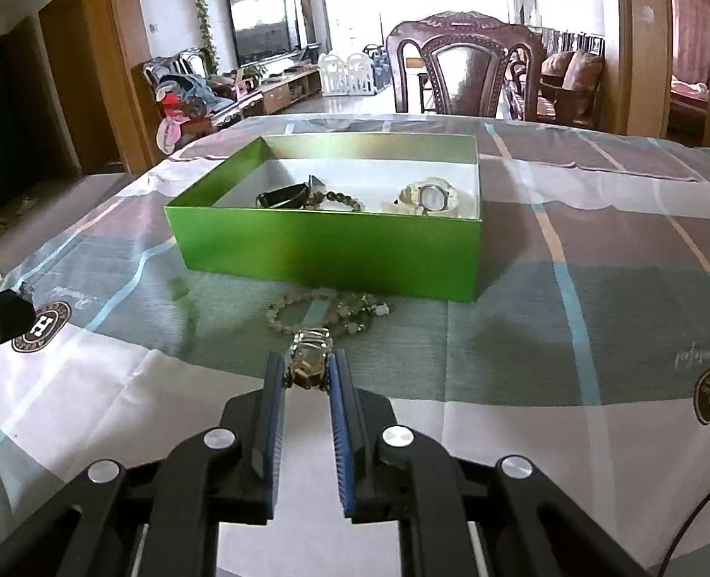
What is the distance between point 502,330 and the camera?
0.908 ft

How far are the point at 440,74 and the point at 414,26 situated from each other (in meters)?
0.163

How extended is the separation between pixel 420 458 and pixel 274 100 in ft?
14.526

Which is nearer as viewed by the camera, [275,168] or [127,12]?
[275,168]

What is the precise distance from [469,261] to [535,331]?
75 mm

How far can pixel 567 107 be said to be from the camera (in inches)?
83.66

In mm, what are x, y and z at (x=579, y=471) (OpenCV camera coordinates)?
(133, 107, 181)

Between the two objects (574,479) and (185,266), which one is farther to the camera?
(185,266)

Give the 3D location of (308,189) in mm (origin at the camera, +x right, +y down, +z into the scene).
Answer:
(-56, -121, 459)

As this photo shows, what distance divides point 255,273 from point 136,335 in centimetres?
12.2

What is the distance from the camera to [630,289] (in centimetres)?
29.2

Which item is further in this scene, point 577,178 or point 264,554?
point 577,178

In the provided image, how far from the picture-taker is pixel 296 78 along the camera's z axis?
4.187 metres

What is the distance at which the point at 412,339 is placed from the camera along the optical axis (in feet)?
0.915

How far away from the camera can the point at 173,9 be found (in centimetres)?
272.8

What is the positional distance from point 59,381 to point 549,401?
14.79 inches

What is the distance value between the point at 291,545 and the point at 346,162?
16.31 inches

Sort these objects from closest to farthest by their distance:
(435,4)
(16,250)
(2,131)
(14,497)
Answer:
(14,497), (16,250), (2,131), (435,4)

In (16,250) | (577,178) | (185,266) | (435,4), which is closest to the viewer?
(185,266)

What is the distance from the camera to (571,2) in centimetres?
239.6

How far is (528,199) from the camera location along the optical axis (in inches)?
16.85

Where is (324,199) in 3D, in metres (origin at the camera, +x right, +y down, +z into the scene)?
(-0.036, -0.109, 0.465)

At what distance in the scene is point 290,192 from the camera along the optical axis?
0.454 metres
